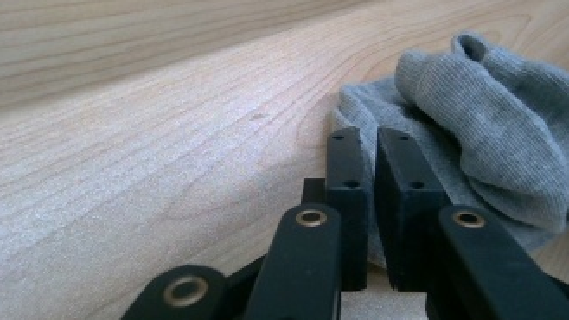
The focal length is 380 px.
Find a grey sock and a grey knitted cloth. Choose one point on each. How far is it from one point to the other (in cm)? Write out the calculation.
Grey sock: pixel (512, 160), depth ≈ 9.5 cm
Grey knitted cloth: pixel (535, 156), depth ≈ 9.3 cm
Difference across the image ≈ 0.5 cm
Depth difference = 9.5 − 9.3 = 0.2 cm
Distance = √(difference across the image² + depth difference²) = √(0.5² + 0.2²) = 0.5 cm
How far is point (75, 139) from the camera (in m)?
0.10
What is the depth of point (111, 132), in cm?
10.3
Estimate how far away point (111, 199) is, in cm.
9.4
